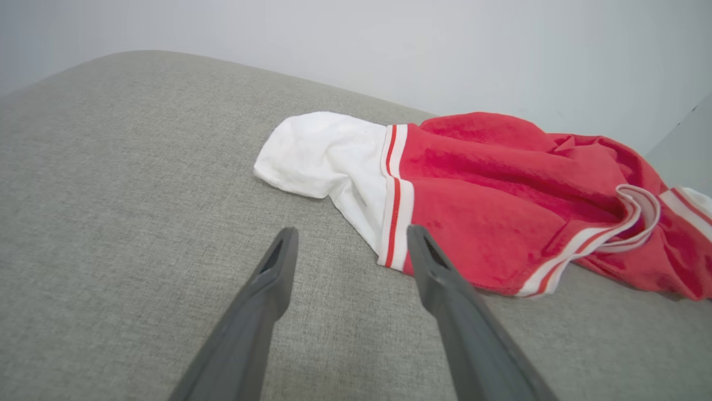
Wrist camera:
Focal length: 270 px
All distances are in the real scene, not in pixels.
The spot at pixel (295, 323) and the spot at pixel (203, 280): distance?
approximately 0.05 m
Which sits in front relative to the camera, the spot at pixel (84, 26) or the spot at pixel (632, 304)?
the spot at pixel (632, 304)
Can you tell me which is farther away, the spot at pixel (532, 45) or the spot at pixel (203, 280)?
the spot at pixel (532, 45)
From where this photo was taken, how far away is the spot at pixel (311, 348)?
approximately 0.14 m
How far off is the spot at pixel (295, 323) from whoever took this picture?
approximately 0.14 m
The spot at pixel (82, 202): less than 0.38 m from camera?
yes
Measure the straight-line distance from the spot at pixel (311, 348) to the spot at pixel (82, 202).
approximately 0.17 m
